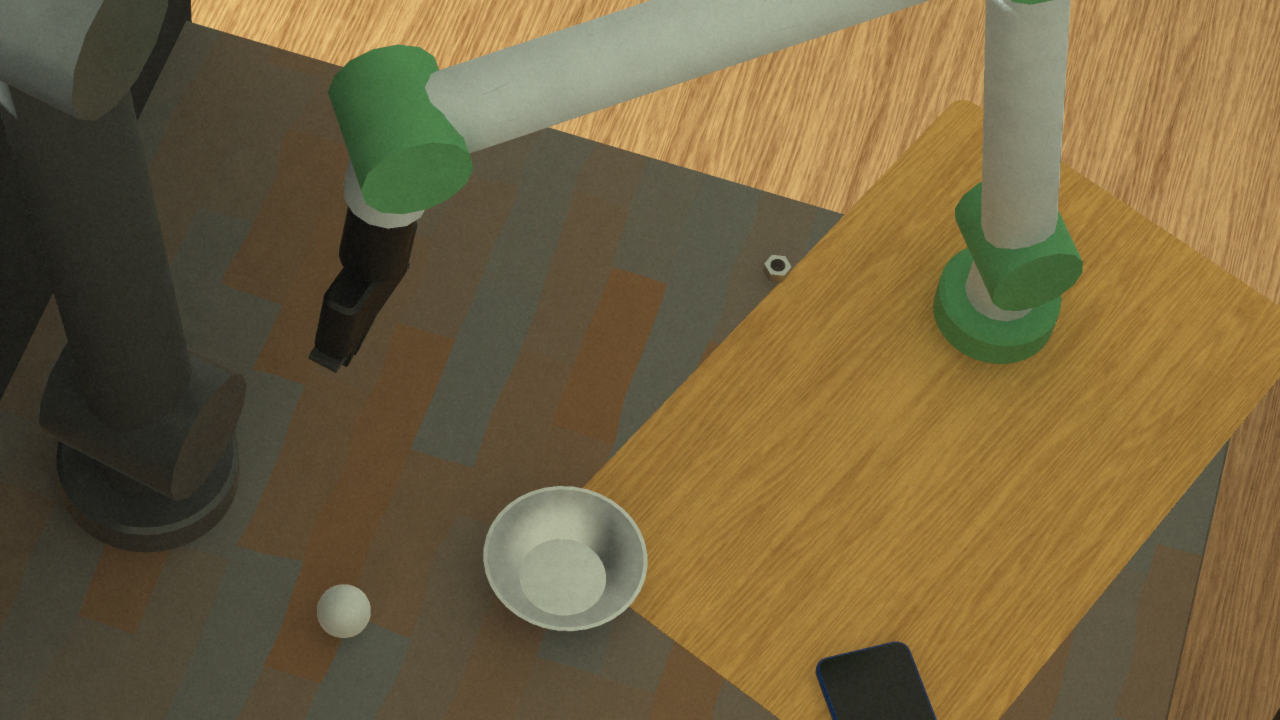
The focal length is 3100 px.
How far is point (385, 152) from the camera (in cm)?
199.2
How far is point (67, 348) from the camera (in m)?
2.239
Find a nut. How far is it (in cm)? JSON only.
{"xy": [777, 262], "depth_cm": 251.9}
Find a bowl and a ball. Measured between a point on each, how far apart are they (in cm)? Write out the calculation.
Bowl: at (565, 558), depth ≈ 235.6 cm
Ball: at (343, 611), depth ≈ 227.8 cm
Gap across the image ≈ 16.5 cm
Depth gap = 235.6 - 227.8 = 7.8 cm
Distance = sqrt(gap across the image^2 + depth gap^2) = sqrt(16.5^2 + 7.8^2) = 18.3 cm
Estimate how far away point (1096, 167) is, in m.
3.537
